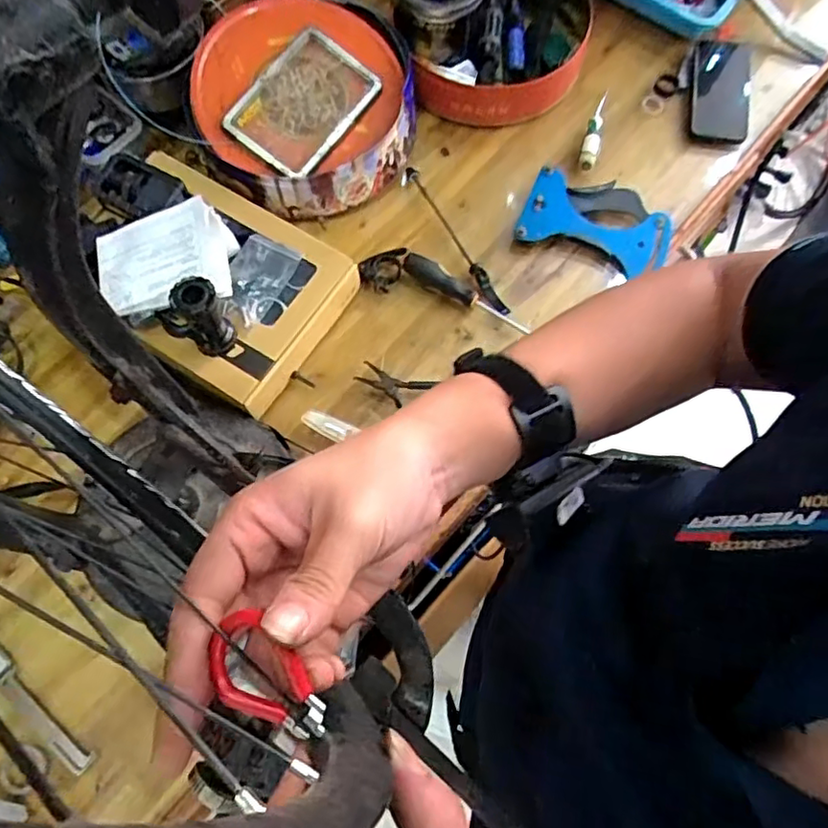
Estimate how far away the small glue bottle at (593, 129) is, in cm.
85.5
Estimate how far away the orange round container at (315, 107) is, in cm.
79.2
